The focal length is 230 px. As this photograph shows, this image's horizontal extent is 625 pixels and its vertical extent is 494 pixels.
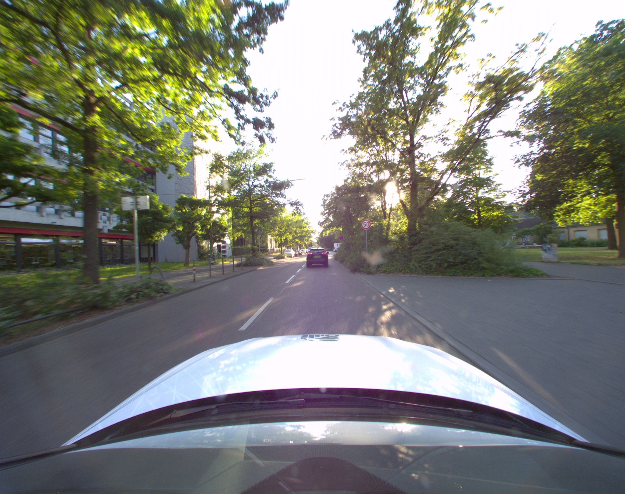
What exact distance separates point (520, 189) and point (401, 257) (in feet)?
35.1

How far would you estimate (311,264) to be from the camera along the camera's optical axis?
1853 cm

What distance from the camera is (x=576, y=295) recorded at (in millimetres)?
5803

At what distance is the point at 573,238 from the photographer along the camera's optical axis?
117 ft

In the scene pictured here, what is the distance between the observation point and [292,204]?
22.9 meters

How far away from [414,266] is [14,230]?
2608cm

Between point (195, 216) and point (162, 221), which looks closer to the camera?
point (162, 221)

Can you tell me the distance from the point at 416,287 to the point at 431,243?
13.1 feet

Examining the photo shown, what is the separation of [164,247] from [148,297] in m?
25.5

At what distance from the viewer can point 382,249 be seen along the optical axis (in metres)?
15.0

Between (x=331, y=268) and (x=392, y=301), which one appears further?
(x=331, y=268)

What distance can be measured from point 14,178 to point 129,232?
881 cm

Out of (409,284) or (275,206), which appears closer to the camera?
(409,284)

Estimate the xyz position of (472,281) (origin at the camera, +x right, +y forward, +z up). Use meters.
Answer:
(5.69, 8.56, -1.30)

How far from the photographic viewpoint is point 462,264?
34.0 feet

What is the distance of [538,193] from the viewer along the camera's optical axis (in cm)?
1466

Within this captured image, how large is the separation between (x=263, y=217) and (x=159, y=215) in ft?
30.1

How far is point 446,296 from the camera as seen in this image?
6547mm

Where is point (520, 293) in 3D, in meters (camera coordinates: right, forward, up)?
(5.52, 6.34, -1.29)

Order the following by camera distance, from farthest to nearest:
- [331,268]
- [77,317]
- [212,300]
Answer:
[331,268] → [212,300] → [77,317]

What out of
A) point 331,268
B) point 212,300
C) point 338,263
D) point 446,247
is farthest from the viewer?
point 338,263

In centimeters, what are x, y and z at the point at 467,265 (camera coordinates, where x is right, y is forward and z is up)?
(647, 1006, -86)

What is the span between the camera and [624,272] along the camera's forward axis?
846 cm
